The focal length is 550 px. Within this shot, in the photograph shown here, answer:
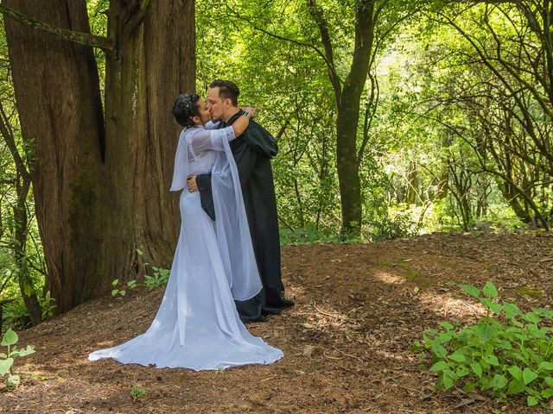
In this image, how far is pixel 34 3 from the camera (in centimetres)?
672

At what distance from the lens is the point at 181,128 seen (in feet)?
22.9

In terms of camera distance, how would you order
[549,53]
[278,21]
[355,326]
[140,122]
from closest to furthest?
[355,326], [140,122], [549,53], [278,21]

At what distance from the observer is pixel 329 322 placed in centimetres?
527

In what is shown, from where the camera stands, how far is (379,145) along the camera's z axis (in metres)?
16.2

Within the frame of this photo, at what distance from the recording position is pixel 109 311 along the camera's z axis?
6195mm

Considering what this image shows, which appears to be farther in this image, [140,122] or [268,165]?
[140,122]

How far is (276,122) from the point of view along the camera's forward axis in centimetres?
1452

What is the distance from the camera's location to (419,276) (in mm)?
6223

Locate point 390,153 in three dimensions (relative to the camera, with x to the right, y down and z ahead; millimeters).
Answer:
(3443, -1610, 16766)

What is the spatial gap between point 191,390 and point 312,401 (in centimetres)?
83

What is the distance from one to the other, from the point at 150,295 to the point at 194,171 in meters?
1.84

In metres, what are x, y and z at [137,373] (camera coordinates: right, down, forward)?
(-1.03, 1.24, 4.10)

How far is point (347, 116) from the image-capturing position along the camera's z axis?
11.2 m

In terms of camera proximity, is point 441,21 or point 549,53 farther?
point 441,21

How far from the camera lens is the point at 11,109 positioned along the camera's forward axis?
11.8 metres

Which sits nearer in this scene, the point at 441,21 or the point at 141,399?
the point at 141,399

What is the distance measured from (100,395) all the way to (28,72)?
4579 millimetres

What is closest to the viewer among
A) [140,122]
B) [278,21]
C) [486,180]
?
[140,122]

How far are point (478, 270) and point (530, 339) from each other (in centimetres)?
239

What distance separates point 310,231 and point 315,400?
674cm

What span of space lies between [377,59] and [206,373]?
1433 centimetres

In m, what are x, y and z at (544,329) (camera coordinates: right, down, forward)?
(1.95, 0.89, 4.02)
